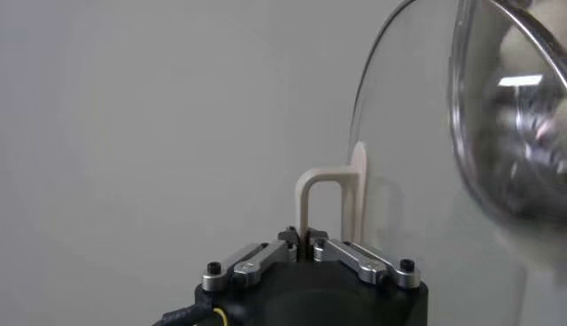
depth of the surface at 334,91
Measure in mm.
Seen from the camera, the surface at 334,91 lies at a depth of 535 mm.

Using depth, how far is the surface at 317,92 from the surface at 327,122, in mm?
Measured point to point, the surface at 317,92 and the surface at 327,122 are 58 mm apart.

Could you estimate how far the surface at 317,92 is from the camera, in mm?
The distance between the lens and the surface at 317,92 is 540 mm.

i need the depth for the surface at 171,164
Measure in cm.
The surface at 171,164 sits 61.7 cm from the camera.

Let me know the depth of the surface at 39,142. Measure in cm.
The surface at 39,142 is at a depth of 66.2 cm.

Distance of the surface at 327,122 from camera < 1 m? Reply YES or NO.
YES

